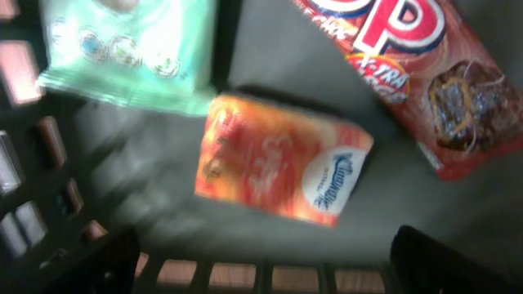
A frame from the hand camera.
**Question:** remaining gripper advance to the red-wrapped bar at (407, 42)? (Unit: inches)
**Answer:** 1.6 in.

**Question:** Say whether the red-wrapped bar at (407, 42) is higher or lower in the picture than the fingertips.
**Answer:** Higher.

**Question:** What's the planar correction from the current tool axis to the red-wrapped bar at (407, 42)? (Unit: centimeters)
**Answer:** Right 5.7 cm, up 6.4 cm.

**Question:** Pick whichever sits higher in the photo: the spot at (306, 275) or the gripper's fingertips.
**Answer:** The gripper's fingertips.

